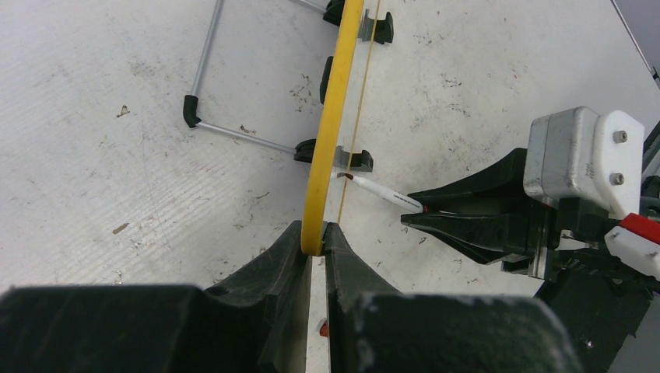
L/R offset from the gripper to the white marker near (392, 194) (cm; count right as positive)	6
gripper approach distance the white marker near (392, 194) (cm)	9
